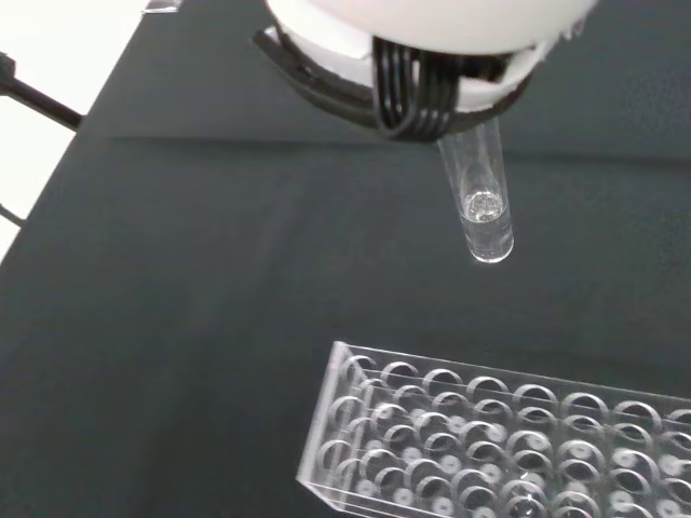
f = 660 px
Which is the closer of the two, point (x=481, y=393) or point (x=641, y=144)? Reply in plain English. Point (x=481, y=393), it seems.
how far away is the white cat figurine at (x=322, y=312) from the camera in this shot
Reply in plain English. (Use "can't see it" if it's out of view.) can't see it
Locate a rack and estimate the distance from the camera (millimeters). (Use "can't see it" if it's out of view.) (x=506, y=442), 400 millimeters
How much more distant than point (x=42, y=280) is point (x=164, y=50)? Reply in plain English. Around 125 millimeters deeper.
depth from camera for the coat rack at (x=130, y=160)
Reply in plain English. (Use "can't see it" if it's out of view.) can't see it
